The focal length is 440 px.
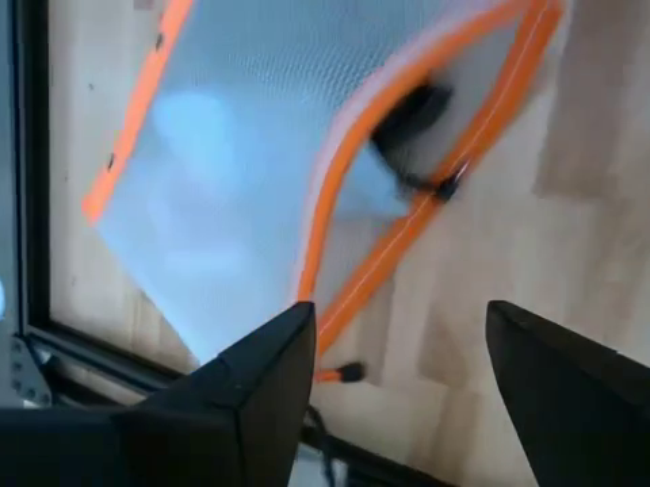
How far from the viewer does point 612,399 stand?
0.190 feet

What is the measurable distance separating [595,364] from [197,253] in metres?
0.296

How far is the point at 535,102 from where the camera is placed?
0.221 metres

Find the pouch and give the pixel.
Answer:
(268, 176)

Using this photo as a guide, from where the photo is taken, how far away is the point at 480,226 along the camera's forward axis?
0.798 ft

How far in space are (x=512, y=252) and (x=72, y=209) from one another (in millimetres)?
372

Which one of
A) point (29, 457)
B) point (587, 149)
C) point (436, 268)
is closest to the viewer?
point (29, 457)

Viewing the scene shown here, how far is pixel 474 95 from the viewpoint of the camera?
23.5 centimetres

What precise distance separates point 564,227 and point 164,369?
32.7 centimetres

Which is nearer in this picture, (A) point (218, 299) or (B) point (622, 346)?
(B) point (622, 346)

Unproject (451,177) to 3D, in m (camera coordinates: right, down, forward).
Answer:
(0.073, -0.038, 0.246)

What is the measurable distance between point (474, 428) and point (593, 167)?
167mm

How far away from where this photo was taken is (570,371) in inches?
2.67

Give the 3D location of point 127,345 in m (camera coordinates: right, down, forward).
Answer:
(-0.172, 0.090, 0.400)

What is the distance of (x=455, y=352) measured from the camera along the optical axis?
260 millimetres

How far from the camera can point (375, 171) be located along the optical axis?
242mm

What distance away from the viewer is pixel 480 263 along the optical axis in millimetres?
246

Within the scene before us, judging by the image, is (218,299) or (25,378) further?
(25,378)
